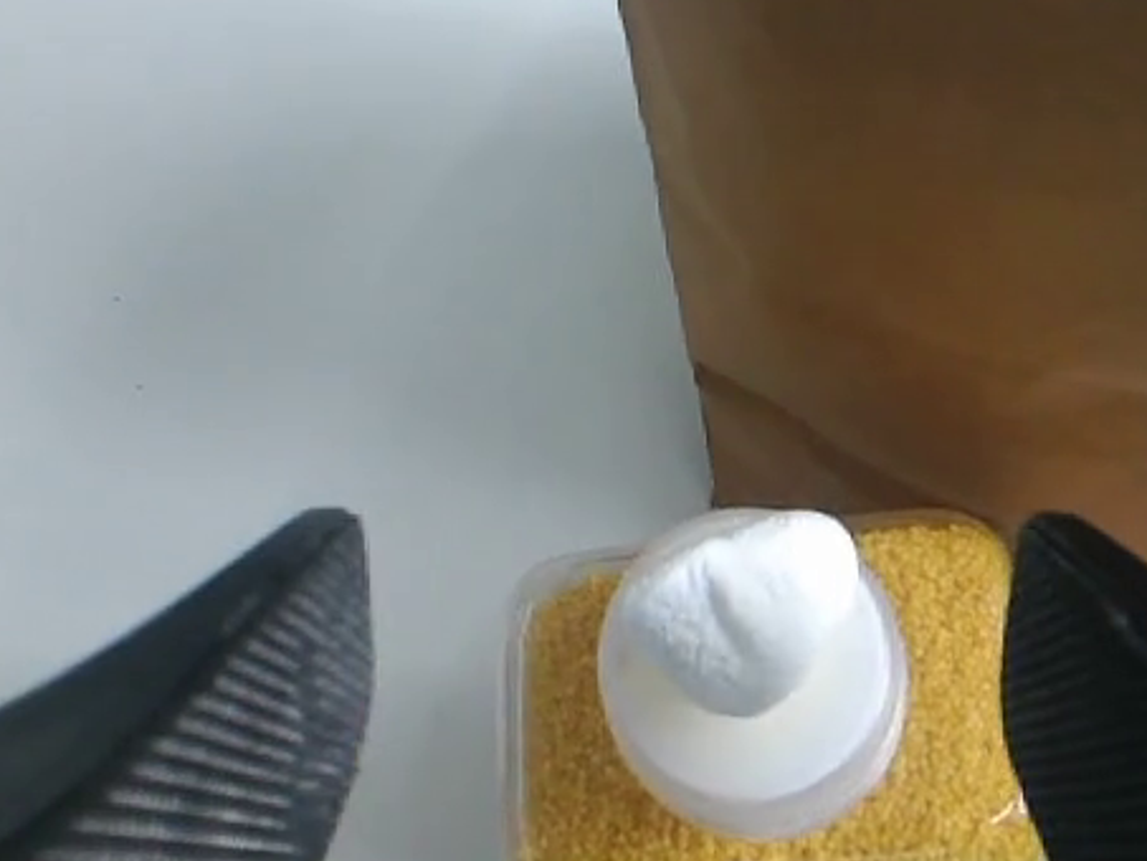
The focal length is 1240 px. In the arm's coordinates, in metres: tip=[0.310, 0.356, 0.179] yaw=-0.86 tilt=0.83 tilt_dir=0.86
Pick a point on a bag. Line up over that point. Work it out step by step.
Bag: at (1059, 77)
Where the gripper would land: (725, 726)
Error right in the picture ≈ 0.042 m
Error up in the picture ≈ 0.066 m
Picture right, in the arm's axes = (cos(yaw), sin(yaw)) = (cos(-0.86), sin(-0.86)) = (0.652, -0.758)
Picture up, in the arm's axes = (-sin(yaw), cos(yaw)) = (0.758, 0.652)
Move = error right · picture right + error up · picture up = 0.042 · (0.652, -0.758) + 0.066 · (0.758, 0.652) = (0.077, 0.011) m
New position = tip + move = (0.310, 0.356) + (0.077, 0.011) = (0.387, 0.367) m
Distance to move = √(0.077² + 0.011²) = 0.078 m
Already lined up (within 0.02 m)? 0.078 ≥ 0.02, so no
